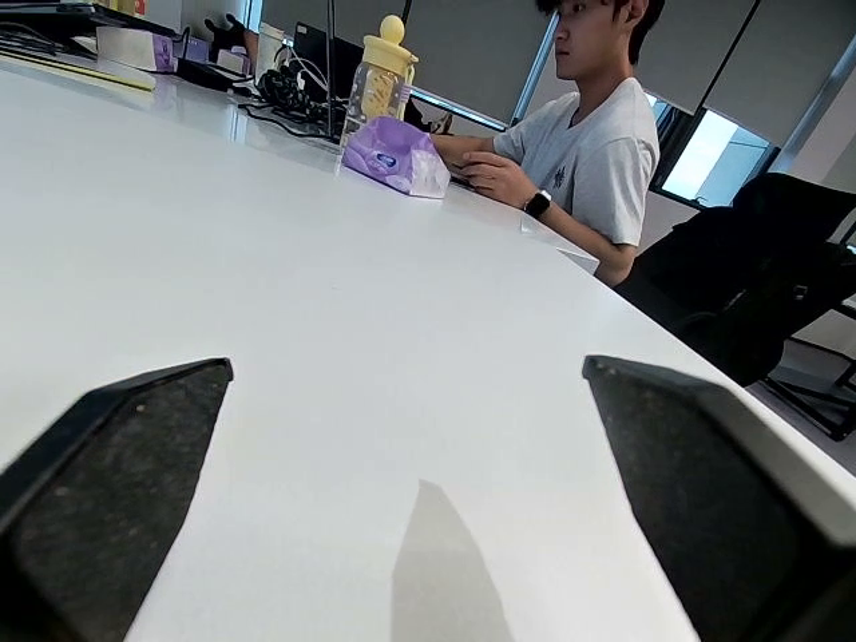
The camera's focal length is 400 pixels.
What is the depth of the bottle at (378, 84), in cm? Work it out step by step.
Physical size ≈ 8.3 cm
Edge pixels: (355, 78), (408, 92)
Apparent size = √((408 − 355)² + (92 − 78)²) = 55 px
Distance = focal length × physical size ÷ apparent size = 400 × 8.3 ÷ 55 = 60.4 cm
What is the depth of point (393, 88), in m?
0.628
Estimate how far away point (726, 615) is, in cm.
5.2
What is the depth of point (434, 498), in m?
0.135
